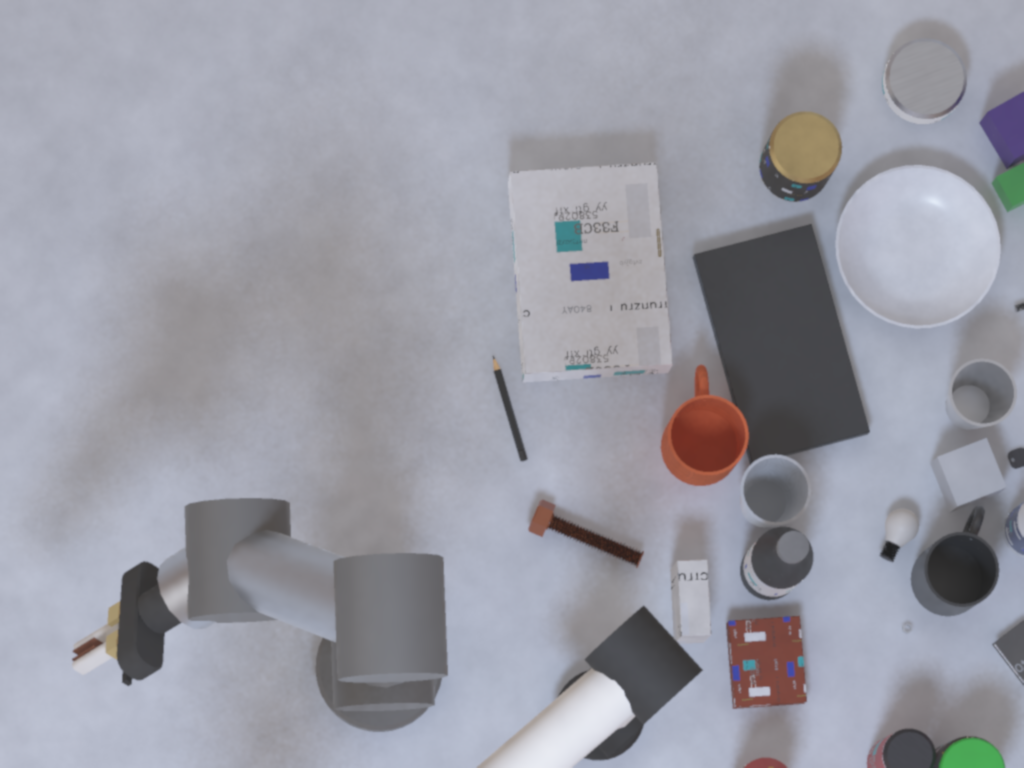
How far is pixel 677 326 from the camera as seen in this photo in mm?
4539

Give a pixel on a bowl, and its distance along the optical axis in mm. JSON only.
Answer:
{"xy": [918, 246], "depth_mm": 4558}

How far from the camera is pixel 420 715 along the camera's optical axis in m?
4.442

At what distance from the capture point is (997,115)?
4529mm

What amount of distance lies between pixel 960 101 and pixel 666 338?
40.0 cm

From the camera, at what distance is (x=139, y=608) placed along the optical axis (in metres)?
4.151

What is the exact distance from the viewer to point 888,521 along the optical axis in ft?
14.741

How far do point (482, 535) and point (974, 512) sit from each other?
49.9 cm

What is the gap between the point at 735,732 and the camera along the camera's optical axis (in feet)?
14.701

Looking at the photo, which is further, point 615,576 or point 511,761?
point 615,576

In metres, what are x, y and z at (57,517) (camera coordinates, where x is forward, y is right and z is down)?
(4.481, -0.461, 0.135)

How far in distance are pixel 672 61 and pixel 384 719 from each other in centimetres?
74.7

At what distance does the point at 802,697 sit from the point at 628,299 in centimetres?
43.9

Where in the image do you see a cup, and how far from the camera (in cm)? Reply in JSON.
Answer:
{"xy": [980, 394], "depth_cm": 453.9}

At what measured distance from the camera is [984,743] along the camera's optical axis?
14.270ft

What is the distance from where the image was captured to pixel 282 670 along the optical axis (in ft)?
14.662

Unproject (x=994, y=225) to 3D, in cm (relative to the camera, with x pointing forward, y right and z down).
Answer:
(453.7, 49.5, -16.3)

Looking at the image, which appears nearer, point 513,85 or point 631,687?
point 631,687
